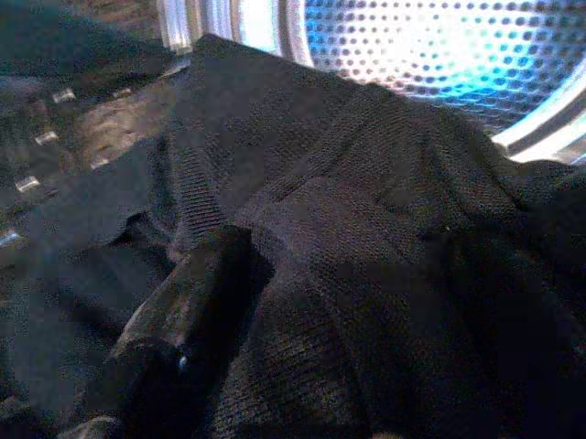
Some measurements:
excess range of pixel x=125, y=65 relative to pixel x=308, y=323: 24.8 centimeters.
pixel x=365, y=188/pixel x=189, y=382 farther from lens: Pixel x=365, y=188.
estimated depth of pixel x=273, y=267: 7.9 centimeters.
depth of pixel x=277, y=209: 8.7 centimeters.
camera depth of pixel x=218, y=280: 6.9 centimeters.
